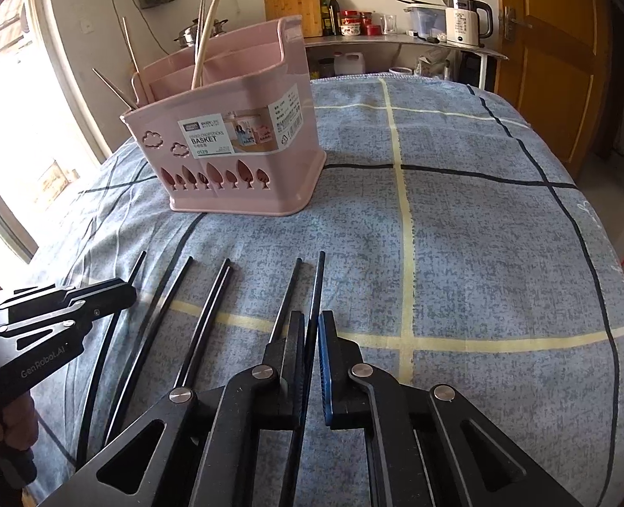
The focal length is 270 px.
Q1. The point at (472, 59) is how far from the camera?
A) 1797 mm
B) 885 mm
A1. B

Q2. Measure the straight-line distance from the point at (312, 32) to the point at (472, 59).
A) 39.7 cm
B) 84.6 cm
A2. B

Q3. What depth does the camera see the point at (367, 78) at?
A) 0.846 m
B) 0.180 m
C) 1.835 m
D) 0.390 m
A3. D

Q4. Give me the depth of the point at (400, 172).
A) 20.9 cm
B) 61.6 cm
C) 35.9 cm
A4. A

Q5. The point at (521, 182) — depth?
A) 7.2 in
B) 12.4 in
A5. A

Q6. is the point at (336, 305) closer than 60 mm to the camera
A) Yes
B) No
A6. B

